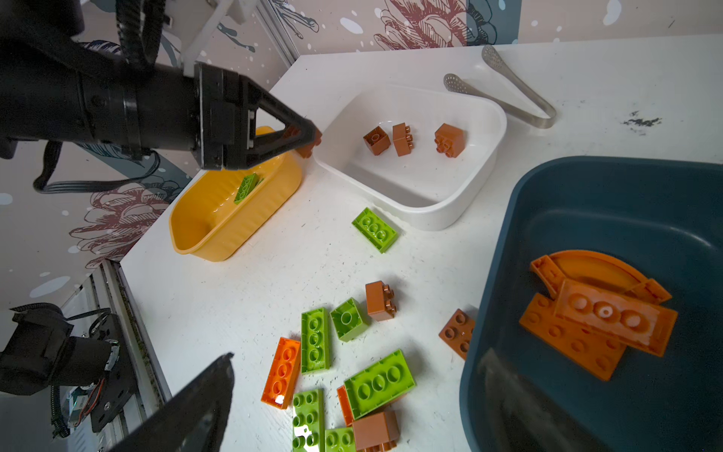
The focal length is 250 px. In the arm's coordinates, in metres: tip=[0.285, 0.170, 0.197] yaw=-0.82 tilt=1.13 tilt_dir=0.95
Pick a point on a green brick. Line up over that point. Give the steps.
Green brick: pixel (385, 380)
Spot straight below the gripper: (436, 395)
Gap right in the picture ~ -0.041 m
Gap up in the picture ~ 0.011 m
Picture right, in the arm's axes = (cos(yaw), sin(yaw)) = (cos(-0.82), sin(-0.82)) = (0.682, -0.731)
Picture up, in the arm's axes = (-sin(yaw), cos(yaw)) = (0.731, 0.682)
Move = gap right * picture right + gap up * picture up = -0.041 * (0.682, -0.731) + 0.011 * (0.731, 0.682) = (-0.020, 0.037) m
Goal = tip + move = (0.285, 0.170) + (-0.020, 0.037) = (0.265, 0.207) m
Length of the move = sqrt((-0.020)**2 + 0.037**2) = 0.042 m
Lined up before moving (within 0.02 m)? 0.042 >= 0.02, so no
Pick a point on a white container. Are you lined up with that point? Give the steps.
White container: pixel (423, 187)
Spot straight below the gripper: (436, 395)
Gap right in the picture ~ 0.023 m, after correcting for the viewing angle (in raw pixels, the point is left of the landing spot)
Gap up in the picture ~ 0.224 m
Picture right, in the arm's axes = (cos(yaw), sin(yaw)) = (cos(-0.82), sin(-0.82)) = (0.682, -0.731)
Picture up, in the arm's axes = (-sin(yaw), cos(yaw)) = (0.731, 0.682)
Move = gap right * picture right + gap up * picture up = 0.023 * (0.682, -0.731) + 0.224 * (0.731, 0.682) = (0.179, 0.136) m
Goal = tip + move = (0.285, 0.170) + (0.179, 0.136) = (0.464, 0.306) m
Length of the move = sqrt(0.179**2 + 0.136**2) = 0.225 m
Lined up (within 0.02 m)? 0.225 >= 0.02, so no
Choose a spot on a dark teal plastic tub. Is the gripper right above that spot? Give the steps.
Dark teal plastic tub: pixel (641, 211)
Spot straight below the gripper: (436, 395)
Gap right in the picture ~ 0.205 m
Gap up in the picture ~ 0.123 m
Picture right, in the arm's axes = (cos(yaw), sin(yaw)) = (cos(-0.82), sin(-0.82)) = (0.682, -0.731)
Picture up, in the arm's axes = (-sin(yaw), cos(yaw)) = (0.731, 0.682)
Move = gap right * picture right + gap up * picture up = 0.205 * (0.682, -0.731) + 0.123 * (0.731, 0.682) = (0.230, -0.066) m
Goal = tip + move = (0.285, 0.170) + (0.230, -0.066) = (0.515, 0.104) m
Length of the move = sqrt(0.230**2 + (-0.066)**2) = 0.239 m
Lined up (within 0.02 m)? 0.239 >= 0.02, so no
